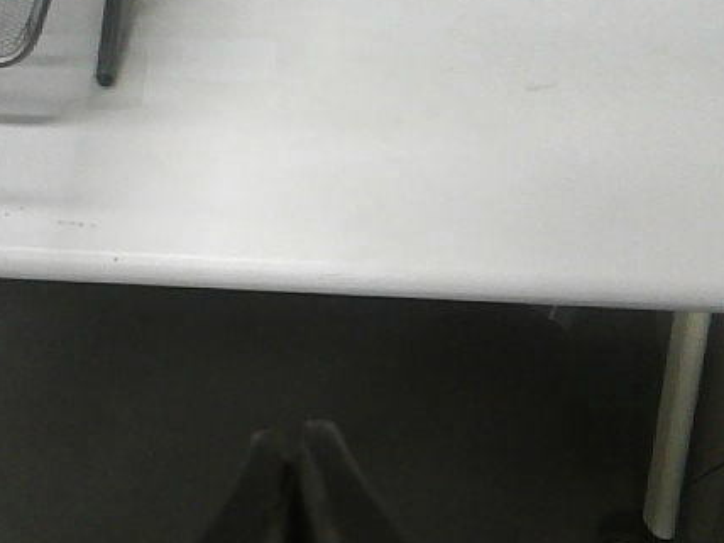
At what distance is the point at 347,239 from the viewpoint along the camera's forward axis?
427mm

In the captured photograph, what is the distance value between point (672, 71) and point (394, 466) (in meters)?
0.69

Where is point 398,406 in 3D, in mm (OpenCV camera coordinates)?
(47, 176, 1094)

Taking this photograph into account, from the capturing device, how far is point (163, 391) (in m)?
1.11

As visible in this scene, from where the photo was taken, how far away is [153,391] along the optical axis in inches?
43.66

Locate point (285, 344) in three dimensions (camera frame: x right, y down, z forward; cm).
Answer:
(-10.2, 9.7, 110.2)

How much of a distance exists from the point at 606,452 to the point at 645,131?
0.70 meters

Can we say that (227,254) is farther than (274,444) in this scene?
Yes

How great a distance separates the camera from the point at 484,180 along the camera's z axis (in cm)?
44.8

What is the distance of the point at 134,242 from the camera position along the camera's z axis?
419 mm

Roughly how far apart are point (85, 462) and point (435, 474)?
0.45 m

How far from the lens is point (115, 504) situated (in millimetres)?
1052

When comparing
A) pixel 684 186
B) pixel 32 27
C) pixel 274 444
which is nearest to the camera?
pixel 274 444

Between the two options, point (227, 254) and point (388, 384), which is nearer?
point (227, 254)

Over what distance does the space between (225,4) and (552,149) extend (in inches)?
8.24

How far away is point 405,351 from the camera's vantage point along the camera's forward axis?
1.12 metres

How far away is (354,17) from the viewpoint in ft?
1.63

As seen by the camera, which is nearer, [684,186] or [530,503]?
[684,186]

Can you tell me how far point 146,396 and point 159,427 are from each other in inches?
1.86

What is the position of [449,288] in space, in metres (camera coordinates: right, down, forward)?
(0.043, 0.008, 0.422)

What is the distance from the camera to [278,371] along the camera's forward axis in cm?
111.7

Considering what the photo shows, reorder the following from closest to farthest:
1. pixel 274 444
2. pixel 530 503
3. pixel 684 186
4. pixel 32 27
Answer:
pixel 274 444 → pixel 32 27 → pixel 684 186 → pixel 530 503

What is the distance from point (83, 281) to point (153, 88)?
0.12 metres
